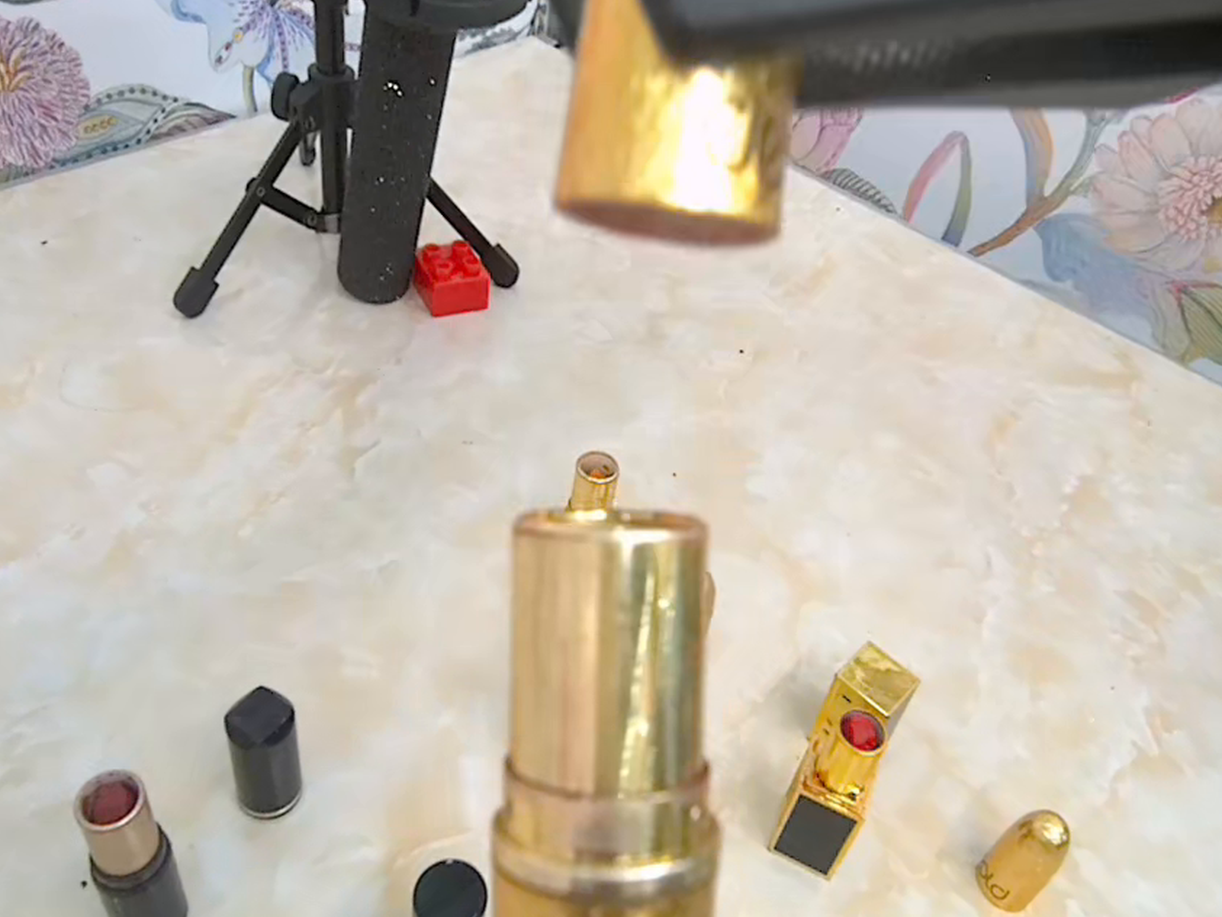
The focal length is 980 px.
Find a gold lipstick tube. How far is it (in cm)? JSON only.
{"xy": [604, 830], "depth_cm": 8.1}
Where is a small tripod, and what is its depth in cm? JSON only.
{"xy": [314, 97], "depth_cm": 47.8}
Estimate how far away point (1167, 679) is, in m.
0.420
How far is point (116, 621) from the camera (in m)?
0.358
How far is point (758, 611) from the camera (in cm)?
40.9
